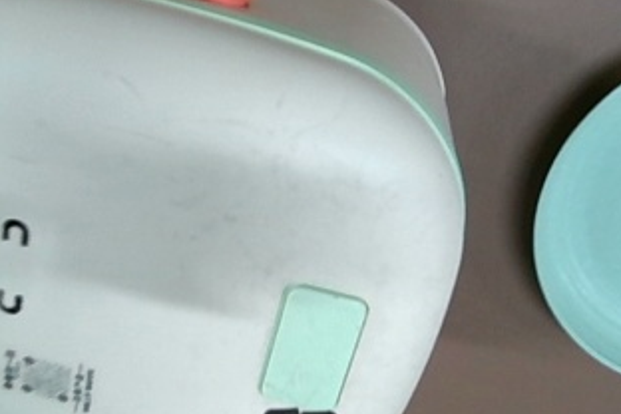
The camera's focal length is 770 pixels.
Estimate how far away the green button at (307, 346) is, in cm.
22.9
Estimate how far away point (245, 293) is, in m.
0.226
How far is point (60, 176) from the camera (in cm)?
21.6
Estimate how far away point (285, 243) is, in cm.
21.9
